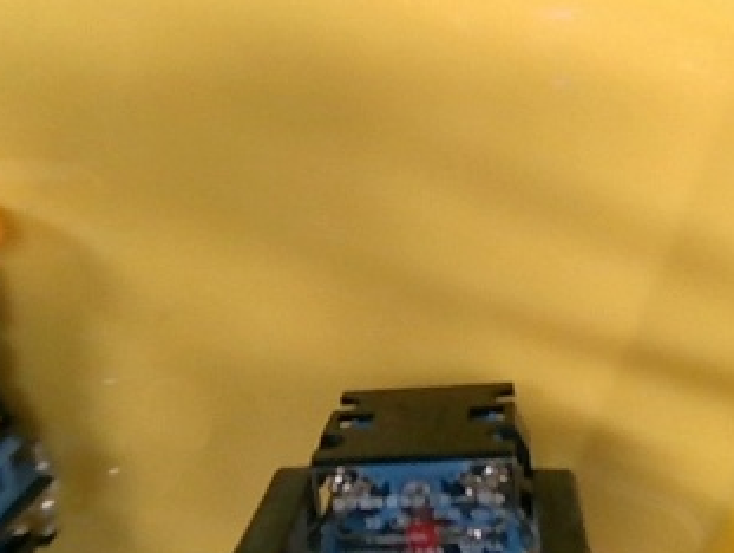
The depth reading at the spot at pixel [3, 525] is 18.5 centimeters.
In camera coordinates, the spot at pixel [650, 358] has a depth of 16.8 centimeters.
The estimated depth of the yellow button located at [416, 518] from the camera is 14.7 centimeters.
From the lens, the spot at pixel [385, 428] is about 15.5 centimeters away.
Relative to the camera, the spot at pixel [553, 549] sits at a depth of 13.2 centimeters.
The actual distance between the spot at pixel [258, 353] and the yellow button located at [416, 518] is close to 5.4 centimeters.
